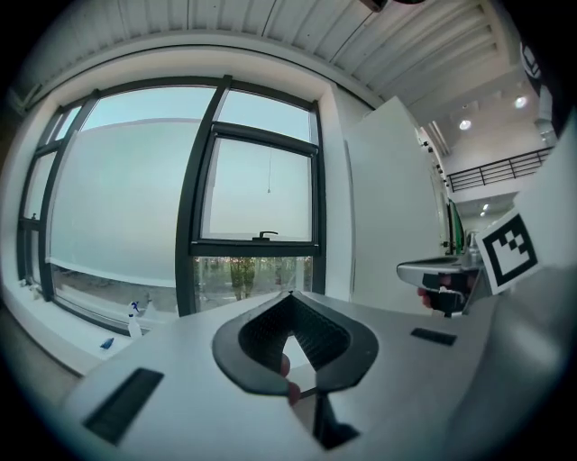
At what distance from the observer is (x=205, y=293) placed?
77.3cm

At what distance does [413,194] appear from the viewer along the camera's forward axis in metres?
0.435

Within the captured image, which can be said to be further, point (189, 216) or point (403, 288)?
point (189, 216)

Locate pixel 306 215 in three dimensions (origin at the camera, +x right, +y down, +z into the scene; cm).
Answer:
(14.8, -10.2, 105.9)

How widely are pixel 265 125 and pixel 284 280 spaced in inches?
50.94

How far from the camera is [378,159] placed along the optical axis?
1.933 feet

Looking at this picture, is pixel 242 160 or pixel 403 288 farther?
pixel 242 160

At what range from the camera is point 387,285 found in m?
0.519

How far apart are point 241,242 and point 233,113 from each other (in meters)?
1.075

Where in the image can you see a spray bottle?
(132,322)

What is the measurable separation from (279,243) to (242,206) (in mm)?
355

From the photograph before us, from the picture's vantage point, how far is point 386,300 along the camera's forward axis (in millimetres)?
509

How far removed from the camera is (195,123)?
2.471ft

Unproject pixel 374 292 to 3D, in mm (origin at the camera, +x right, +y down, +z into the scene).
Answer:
(432, 320, 576)

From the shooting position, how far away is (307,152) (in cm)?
104.6

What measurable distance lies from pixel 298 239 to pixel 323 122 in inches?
44.03

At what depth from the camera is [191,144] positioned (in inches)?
29.11

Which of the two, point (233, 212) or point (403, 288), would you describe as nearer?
point (403, 288)
